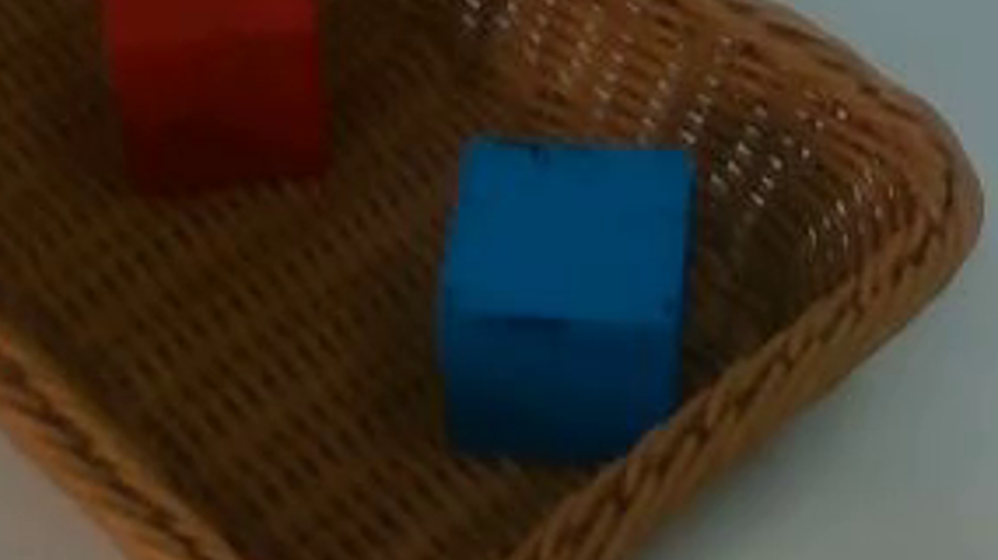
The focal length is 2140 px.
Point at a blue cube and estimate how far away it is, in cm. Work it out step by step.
Location: (565, 260)
Opposite edges: (550, 461), (572, 147)
Size in the image = sqrt((572 - 550)^2 + (461 - 147)^2) = 315 px
Physical size: about 6.8 cm
Depth = focal length * physical size / size in the image = 2140 * 6.8 / 315 = 46.2 cm
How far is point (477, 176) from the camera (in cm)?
45.6
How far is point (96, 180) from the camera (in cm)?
52.5
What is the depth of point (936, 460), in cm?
48.2
